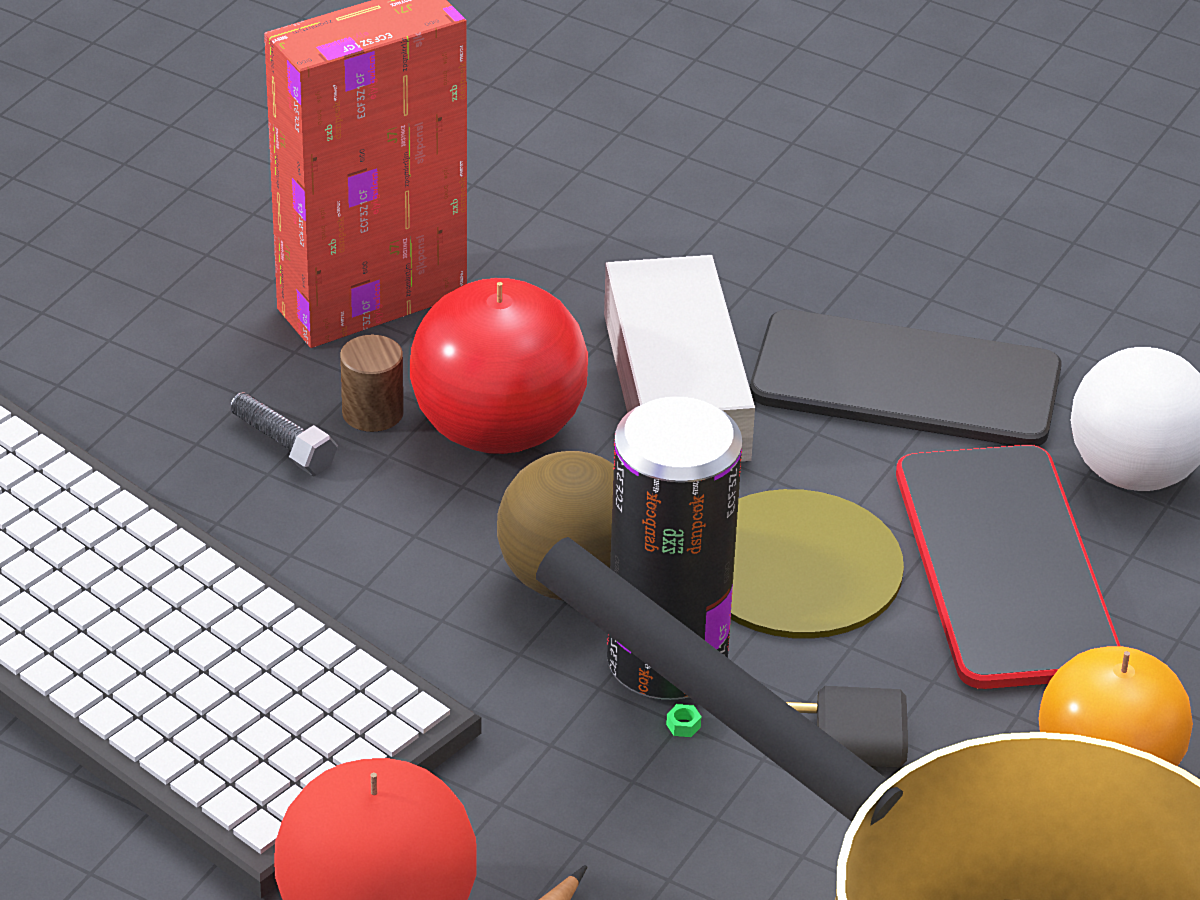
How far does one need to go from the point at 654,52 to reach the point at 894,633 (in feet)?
1.538

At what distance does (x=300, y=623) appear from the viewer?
150.2 centimetres

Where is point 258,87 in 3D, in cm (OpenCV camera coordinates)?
(-18.3, -19.4, 184.3)

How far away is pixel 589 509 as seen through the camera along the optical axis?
4.917 ft

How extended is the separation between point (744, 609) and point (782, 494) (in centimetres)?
8.1

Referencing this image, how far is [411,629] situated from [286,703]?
0.084m

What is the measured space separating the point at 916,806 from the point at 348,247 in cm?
45.3

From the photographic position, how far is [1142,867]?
1.375 metres

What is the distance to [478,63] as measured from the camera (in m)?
1.865

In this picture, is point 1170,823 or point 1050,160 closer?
point 1170,823

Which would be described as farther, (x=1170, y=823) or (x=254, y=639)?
(x=254, y=639)

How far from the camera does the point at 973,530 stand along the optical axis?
157.2 centimetres

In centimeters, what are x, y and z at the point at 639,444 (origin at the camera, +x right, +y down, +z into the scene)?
(1.6, -0.2, 141.8)

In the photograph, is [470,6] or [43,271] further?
[470,6]

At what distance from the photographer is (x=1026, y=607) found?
1534 mm

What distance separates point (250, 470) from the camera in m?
1.604

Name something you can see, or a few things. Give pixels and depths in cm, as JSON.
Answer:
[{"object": "phone", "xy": [1003, 563], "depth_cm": 155.6}, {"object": "bolt", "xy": [299, 441], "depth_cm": 159.4}]

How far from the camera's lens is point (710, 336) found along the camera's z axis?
1.634 m
